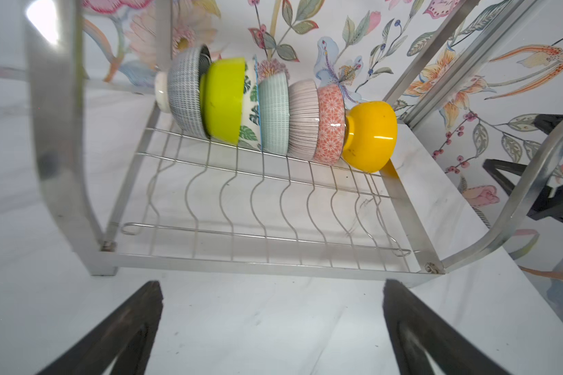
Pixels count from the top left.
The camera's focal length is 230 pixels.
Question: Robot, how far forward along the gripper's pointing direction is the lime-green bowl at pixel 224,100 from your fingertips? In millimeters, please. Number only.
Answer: 208

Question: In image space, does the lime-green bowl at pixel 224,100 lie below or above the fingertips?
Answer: above

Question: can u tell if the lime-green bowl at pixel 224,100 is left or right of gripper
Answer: left

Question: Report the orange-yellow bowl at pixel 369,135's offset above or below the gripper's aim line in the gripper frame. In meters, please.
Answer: down: 0.027

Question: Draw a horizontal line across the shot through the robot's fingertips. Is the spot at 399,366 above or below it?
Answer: below

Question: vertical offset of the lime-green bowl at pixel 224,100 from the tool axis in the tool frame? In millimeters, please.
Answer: up: 31

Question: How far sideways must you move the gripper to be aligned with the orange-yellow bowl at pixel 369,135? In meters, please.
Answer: right: 0.144

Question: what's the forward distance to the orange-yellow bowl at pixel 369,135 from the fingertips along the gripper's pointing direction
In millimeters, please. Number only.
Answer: 255

